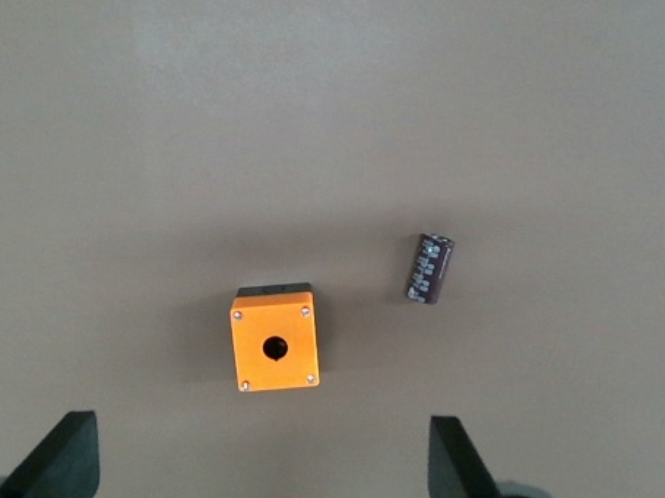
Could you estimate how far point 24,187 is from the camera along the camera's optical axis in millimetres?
509

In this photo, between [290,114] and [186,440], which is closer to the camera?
[290,114]

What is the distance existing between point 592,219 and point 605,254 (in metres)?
0.04

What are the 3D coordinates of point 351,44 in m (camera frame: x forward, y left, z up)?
(0.498, -0.017, 0.183)

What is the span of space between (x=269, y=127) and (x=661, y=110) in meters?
0.36

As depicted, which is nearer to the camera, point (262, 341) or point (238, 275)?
point (262, 341)

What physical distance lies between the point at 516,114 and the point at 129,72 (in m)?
0.35

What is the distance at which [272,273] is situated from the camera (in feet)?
1.78

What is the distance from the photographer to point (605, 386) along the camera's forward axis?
1.944ft

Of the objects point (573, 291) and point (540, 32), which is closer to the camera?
point (540, 32)

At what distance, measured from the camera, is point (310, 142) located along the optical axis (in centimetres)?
51.6

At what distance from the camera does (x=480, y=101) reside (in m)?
0.52

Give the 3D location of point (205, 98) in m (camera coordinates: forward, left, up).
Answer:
(0.501, 0.115, 0.136)

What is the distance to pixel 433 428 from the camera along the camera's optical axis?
0.14 m

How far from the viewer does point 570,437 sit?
0.60 metres

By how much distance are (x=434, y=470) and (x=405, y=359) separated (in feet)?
1.41

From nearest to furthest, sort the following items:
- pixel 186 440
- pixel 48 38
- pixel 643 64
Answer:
pixel 48 38 → pixel 643 64 → pixel 186 440

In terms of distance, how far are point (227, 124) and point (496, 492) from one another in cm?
44.0

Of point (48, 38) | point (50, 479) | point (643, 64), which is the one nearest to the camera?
point (50, 479)

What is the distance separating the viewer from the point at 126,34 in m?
0.48

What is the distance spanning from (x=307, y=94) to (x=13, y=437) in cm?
45.4

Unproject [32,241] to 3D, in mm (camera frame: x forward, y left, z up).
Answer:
(521, 284, 7)

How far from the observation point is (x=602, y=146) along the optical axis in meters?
0.53
